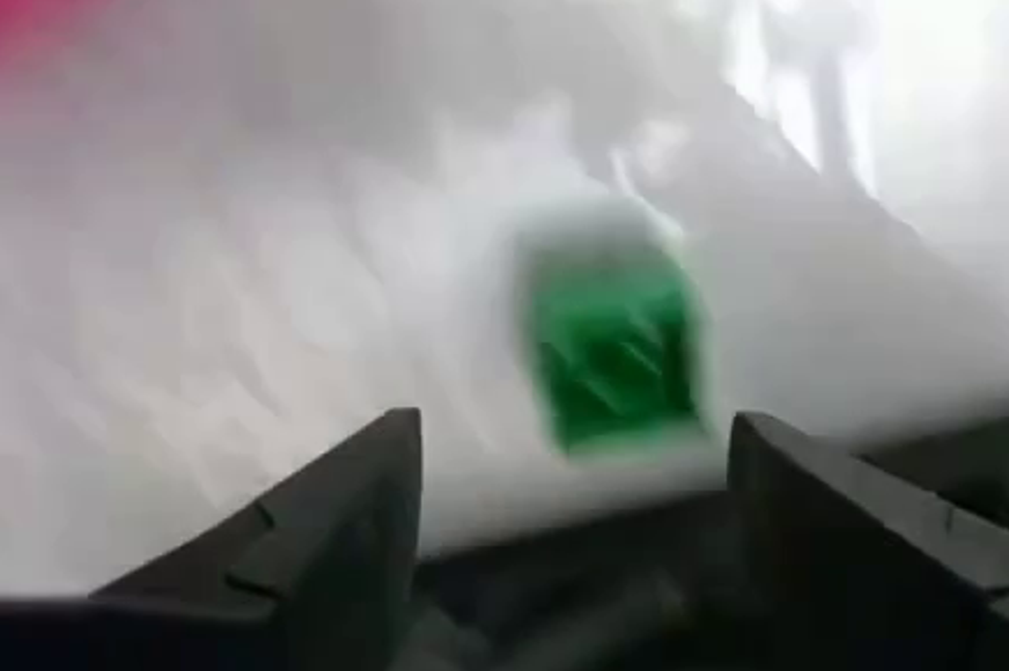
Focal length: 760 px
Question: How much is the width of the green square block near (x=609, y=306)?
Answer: 3.4 cm.

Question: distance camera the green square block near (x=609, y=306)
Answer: 15.7 cm.

